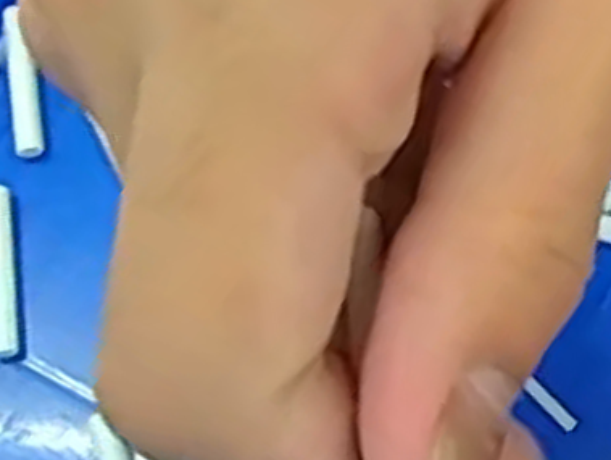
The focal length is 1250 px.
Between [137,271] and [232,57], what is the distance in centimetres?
2.1

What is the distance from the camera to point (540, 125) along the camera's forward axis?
128 mm

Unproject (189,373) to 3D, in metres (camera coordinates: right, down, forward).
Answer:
(-0.010, 0.013, 0.117)

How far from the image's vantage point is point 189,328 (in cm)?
11.6

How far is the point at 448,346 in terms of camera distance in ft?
0.396

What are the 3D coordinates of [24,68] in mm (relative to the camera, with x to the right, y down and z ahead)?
(-56, -33, 258)

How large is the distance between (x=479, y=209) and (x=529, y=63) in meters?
0.017

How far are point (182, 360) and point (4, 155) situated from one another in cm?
15.1

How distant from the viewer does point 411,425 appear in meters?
0.119

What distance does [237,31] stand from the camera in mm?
115

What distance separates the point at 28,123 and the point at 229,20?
149 mm

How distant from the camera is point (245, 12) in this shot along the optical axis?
0.114m

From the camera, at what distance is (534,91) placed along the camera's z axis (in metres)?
0.129

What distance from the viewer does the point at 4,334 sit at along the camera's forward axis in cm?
24.2

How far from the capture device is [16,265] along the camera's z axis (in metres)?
0.248

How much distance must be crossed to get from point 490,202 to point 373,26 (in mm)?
22

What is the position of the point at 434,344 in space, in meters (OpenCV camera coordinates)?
(0.012, 0.011, 0.121)

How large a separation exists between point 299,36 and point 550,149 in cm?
3.0
